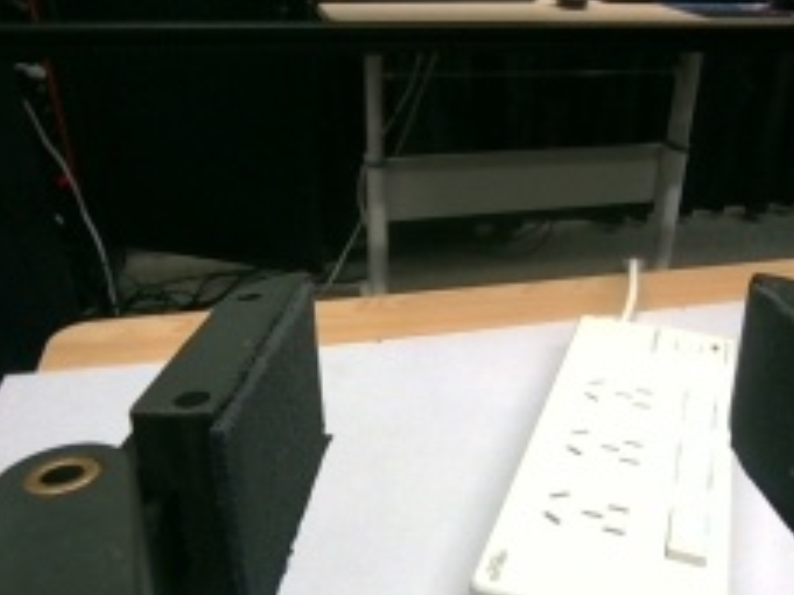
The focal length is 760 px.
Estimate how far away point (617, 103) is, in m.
2.193
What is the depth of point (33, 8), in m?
1.644
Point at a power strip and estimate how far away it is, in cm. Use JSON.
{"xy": [603, 568], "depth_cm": 26.8}
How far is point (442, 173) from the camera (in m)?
1.825
